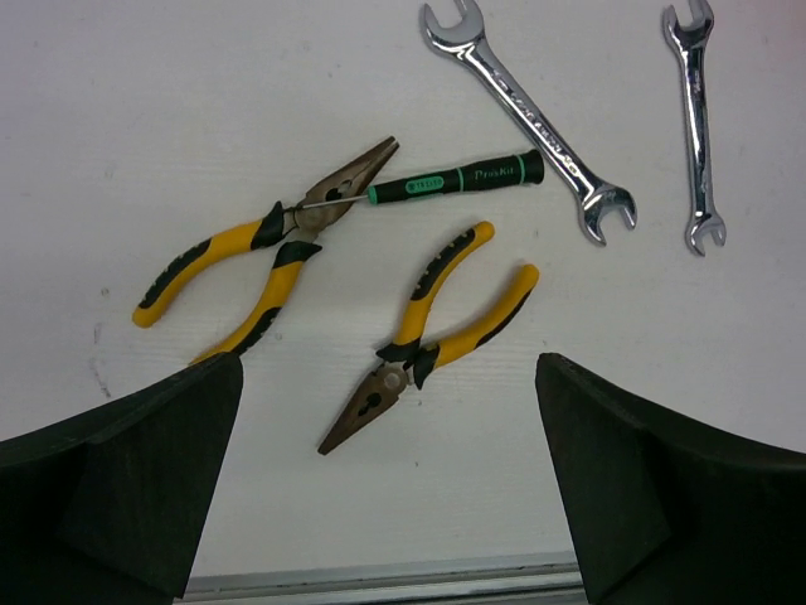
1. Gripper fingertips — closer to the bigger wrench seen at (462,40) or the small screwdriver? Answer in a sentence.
Comparing distances from the fingertips to the bigger wrench seen at (462,40) and to the small screwdriver, the shorter one belongs to the small screwdriver.
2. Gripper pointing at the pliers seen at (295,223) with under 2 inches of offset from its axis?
no
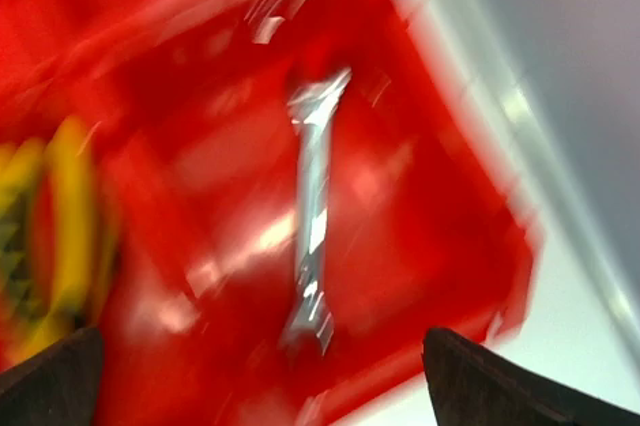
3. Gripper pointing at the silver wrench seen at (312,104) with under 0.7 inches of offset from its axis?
no
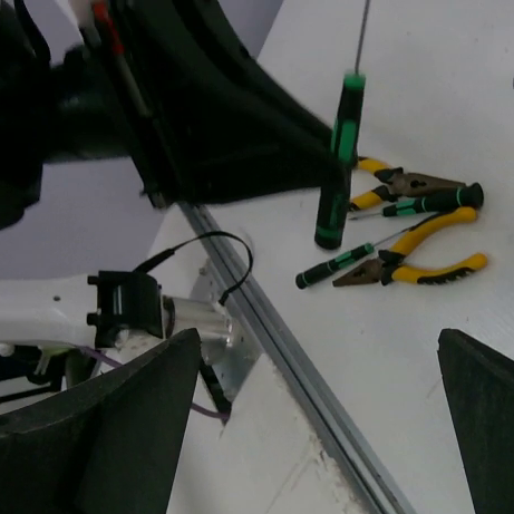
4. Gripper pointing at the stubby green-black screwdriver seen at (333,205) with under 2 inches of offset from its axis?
yes
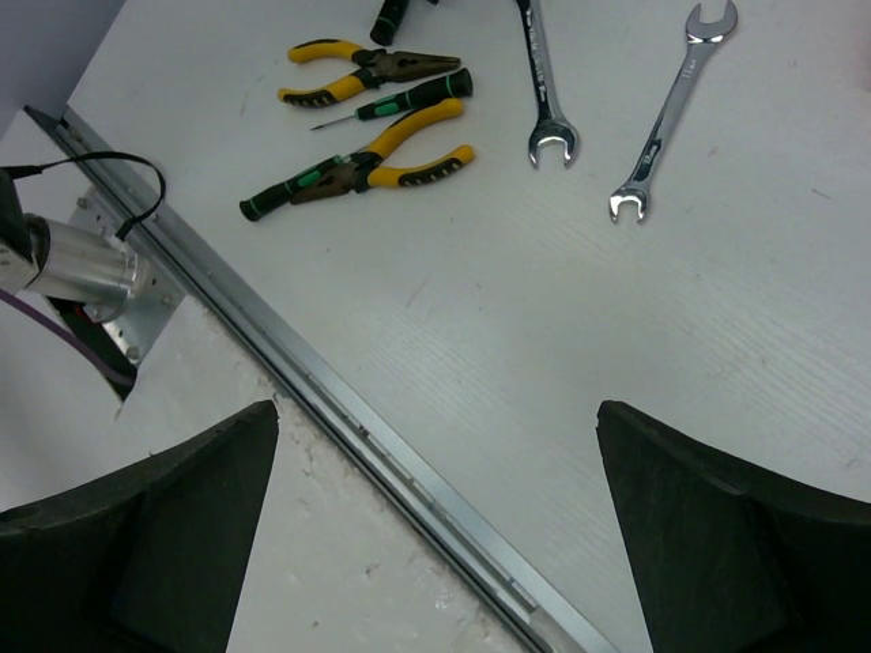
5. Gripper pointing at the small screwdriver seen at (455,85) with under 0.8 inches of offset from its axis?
no
